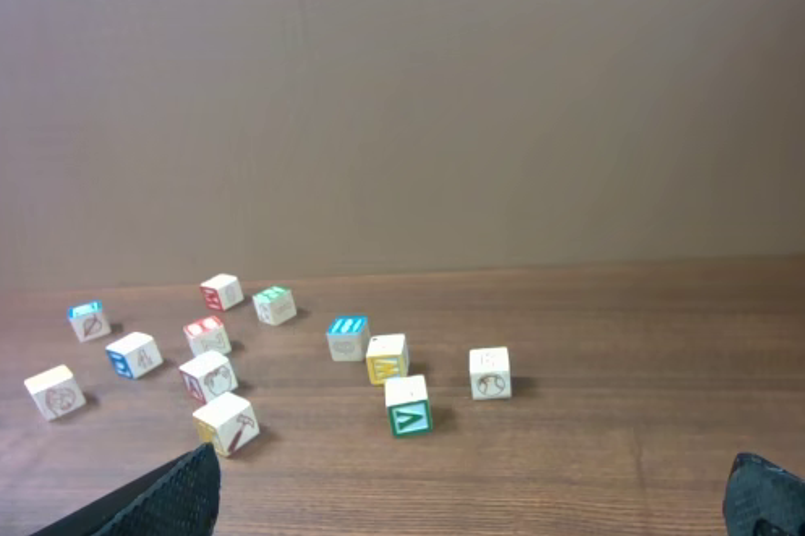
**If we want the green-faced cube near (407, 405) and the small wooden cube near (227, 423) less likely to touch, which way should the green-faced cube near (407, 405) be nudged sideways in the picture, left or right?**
right

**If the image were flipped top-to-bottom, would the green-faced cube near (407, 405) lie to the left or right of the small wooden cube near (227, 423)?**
right

